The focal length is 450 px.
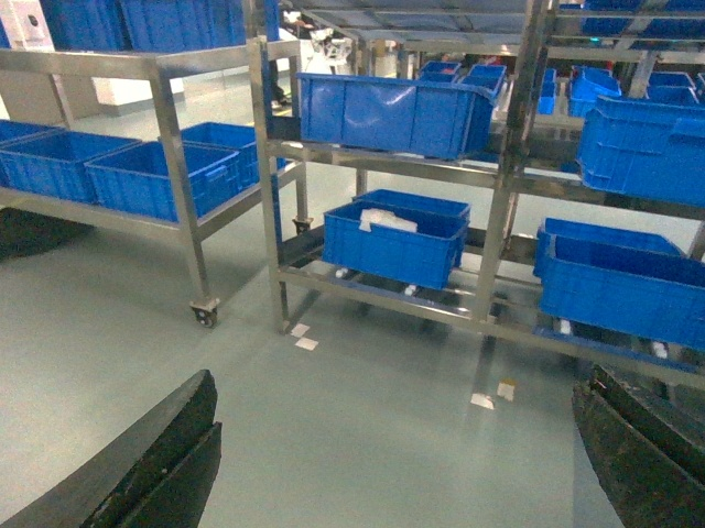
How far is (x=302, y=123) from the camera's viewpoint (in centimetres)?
121.7

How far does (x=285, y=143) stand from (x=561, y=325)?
915 mm

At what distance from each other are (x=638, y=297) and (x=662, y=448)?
1.249 metres

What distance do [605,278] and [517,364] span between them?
1.432 feet

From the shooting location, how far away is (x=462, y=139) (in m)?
1.075

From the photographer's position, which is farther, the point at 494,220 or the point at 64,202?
the point at 64,202

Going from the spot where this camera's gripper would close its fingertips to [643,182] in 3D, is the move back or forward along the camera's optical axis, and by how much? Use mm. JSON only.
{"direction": "forward", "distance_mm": 716}

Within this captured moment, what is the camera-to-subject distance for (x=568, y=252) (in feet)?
4.770

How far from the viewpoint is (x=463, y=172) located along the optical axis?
1.035 m

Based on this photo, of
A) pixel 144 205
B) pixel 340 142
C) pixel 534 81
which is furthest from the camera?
pixel 144 205

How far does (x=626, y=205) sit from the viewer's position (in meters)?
0.908

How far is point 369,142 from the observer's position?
1.160 meters

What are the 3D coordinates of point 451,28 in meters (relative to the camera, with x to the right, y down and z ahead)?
(0.263, -0.745, 1.322)

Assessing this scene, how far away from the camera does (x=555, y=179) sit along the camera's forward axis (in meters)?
0.976

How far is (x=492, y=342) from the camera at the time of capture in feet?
5.089

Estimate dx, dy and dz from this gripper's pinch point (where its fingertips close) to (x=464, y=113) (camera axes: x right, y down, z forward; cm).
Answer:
(23.0, -40.8, 94.8)

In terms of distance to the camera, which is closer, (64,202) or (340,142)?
(340,142)

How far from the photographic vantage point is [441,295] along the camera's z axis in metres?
1.473

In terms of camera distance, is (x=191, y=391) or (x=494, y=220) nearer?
(x=191, y=391)

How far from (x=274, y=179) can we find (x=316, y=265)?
1.470 ft

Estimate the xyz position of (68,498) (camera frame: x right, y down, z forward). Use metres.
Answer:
(-0.043, 0.032, 0.064)

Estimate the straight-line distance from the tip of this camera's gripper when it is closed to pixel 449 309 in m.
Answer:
1.183

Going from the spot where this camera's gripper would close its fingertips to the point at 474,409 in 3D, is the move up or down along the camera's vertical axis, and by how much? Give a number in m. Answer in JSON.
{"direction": "down", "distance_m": 0.367}

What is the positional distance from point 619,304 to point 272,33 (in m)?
1.464

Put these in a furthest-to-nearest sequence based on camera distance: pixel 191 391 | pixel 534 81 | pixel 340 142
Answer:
pixel 340 142 → pixel 534 81 → pixel 191 391

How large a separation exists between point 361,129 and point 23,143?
1.485m

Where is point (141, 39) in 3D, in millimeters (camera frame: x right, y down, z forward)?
(-726, -782, 1449)
